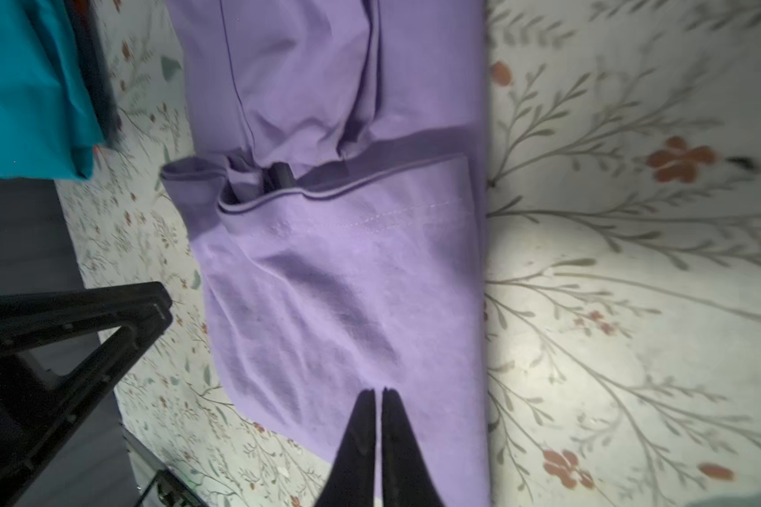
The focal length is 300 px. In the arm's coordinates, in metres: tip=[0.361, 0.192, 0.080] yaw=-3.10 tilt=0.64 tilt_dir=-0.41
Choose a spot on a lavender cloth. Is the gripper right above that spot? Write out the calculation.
Lavender cloth: at (336, 63)
Going straight down, the gripper lands at: (438, 335)
Error right in the picture ≈ -0.050 m
Error up in the picture ≈ 0.111 m
Picture right, in the arm's axes = (cos(yaw), sin(yaw)) = (cos(-3.10), sin(-3.10)) = (-0.999, -0.042)
Picture up, in the arm's axes = (-sin(yaw), cos(yaw)) = (0.042, -0.999)
Move = error right * picture right + error up * picture up = -0.050 * (-0.999, -0.042) + 0.111 * (0.042, -0.999) = (0.055, -0.109) m
New position = tip + move = (0.361, 0.192) + (0.055, -0.109) = (0.416, 0.083) m
Length of the move = sqrt(0.055^2 + (-0.109)^2) = 0.122 m
Lined up (within 0.02 m)? 0.122 >= 0.02, so no
